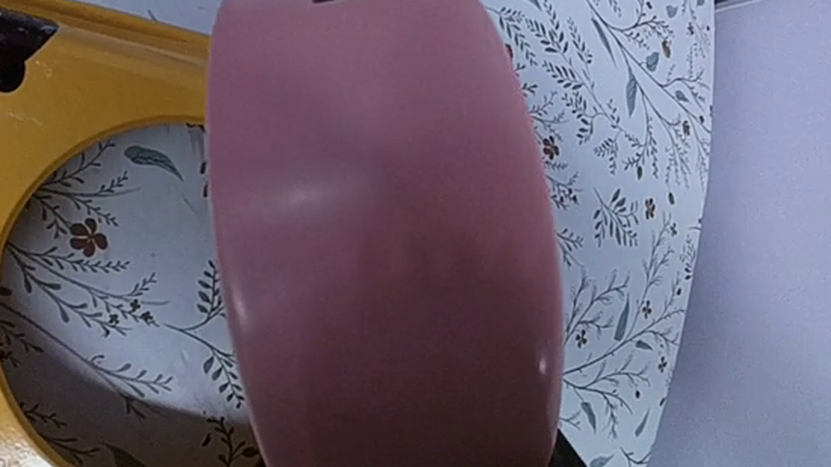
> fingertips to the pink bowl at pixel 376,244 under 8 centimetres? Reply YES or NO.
YES
